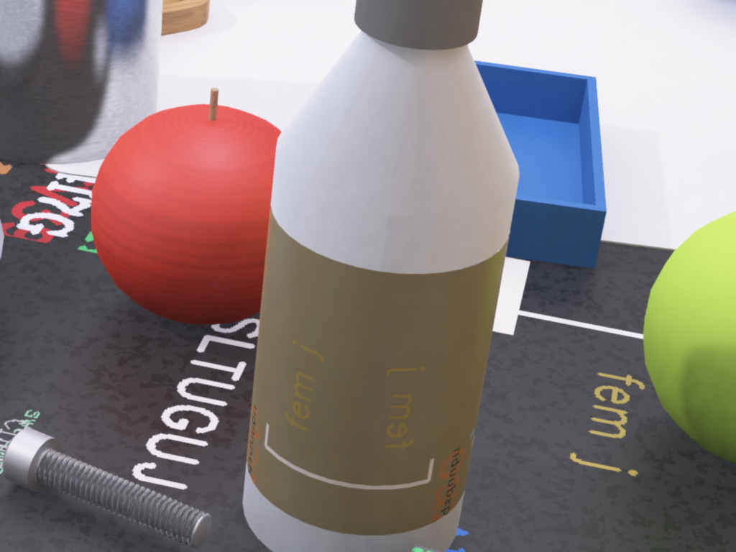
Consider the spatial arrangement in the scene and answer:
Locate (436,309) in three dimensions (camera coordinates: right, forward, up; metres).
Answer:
(0.017, 0.424, -0.008)

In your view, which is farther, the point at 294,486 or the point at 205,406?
the point at 205,406

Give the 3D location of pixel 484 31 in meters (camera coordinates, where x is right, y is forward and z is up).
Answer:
(0.054, 0.810, 0.114)

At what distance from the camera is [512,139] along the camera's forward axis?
704 mm

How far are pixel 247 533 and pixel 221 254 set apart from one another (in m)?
0.09

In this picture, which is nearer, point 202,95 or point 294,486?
point 294,486

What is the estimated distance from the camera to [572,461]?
0.52 meters

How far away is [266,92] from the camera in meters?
0.72

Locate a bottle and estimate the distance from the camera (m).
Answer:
(379, 290), 0.419 m

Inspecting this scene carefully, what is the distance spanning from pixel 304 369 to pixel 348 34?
37.5cm

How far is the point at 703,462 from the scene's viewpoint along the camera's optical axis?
52.9cm

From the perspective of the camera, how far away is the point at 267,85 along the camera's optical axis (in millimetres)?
731

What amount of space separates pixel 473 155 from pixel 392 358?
54 mm

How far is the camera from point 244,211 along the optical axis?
0.53 m

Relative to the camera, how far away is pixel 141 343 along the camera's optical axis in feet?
1.81

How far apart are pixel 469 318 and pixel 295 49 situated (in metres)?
0.36

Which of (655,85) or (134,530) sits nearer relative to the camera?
(134,530)

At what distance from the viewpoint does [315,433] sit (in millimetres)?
444
